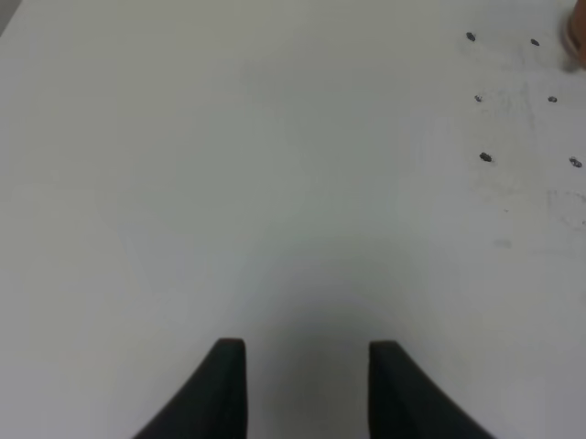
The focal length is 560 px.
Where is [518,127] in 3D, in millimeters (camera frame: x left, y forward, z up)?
(-198, 489, 77)

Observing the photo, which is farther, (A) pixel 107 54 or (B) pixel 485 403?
(A) pixel 107 54

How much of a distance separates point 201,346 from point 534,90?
38.0 cm

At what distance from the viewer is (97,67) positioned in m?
0.47

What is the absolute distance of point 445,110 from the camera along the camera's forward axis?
495 mm

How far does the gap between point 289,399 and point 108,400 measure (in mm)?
107

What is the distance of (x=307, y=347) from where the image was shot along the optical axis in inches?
14.18

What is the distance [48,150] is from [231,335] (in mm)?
198

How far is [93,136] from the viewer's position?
43.0cm

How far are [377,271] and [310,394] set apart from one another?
0.331ft

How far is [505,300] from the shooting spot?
0.39m

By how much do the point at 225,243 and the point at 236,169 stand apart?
6.5 cm

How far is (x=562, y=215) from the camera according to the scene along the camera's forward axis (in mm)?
434

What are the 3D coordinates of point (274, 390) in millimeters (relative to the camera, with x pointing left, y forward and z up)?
(11, 342, -106)

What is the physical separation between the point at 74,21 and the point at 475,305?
1.363ft

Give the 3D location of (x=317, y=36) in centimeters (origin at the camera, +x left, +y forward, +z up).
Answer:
(-2.5, 53.2, 17.1)

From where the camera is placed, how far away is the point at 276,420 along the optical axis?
1.089ft

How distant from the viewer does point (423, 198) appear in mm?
434

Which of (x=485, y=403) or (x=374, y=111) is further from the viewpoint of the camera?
(x=374, y=111)

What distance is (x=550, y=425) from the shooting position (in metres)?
0.34
